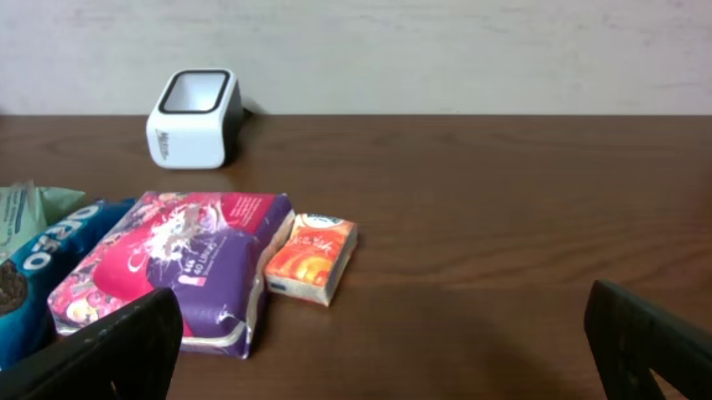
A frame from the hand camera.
If the blue Oreo pack were packed so it is in the same image column as the packet at (307, 265), would that mean pushing it left? -> no
If the packet at (307, 265) and the blue Oreo pack swapped places, would the packet at (307, 265) end up farther right in the picture? -> no
